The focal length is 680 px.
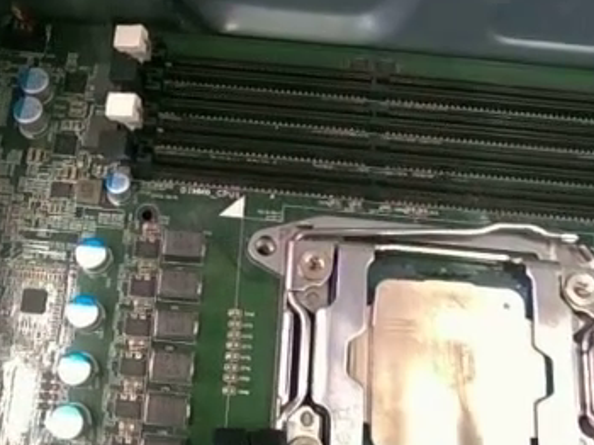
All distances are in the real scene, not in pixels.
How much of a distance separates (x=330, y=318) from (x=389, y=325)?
0.015 meters

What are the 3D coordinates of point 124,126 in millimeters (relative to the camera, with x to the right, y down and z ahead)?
(-45, -25, 171)

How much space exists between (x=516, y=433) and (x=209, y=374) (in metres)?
0.075

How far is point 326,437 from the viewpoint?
0.166m

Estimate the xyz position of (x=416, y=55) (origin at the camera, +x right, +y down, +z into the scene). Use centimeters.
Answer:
(3.4, -4.9, 20.0)

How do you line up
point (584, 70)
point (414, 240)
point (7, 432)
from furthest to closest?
point (584, 70)
point (414, 240)
point (7, 432)

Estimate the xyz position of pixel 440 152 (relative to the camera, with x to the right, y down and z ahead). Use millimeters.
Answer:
(39, -20, 193)

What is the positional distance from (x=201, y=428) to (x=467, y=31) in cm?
13.0

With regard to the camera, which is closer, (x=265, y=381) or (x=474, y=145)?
(x=265, y=381)

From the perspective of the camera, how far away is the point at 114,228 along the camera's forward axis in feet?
0.576

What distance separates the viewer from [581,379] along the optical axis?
177 millimetres

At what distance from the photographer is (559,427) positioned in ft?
0.566

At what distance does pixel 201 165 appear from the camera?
0.596ft

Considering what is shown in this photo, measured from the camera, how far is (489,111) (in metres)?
0.199

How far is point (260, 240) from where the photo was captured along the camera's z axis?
180 millimetres

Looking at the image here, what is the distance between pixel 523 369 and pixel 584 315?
0.077ft

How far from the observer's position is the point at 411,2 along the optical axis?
0.184 m

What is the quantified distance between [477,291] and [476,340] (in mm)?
12

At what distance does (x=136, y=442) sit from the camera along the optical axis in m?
0.163

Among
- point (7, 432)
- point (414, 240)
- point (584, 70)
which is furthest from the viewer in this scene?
point (584, 70)

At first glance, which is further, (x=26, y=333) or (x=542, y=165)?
(x=542, y=165)

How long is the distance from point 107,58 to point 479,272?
11.9 centimetres

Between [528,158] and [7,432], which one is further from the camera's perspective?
[528,158]
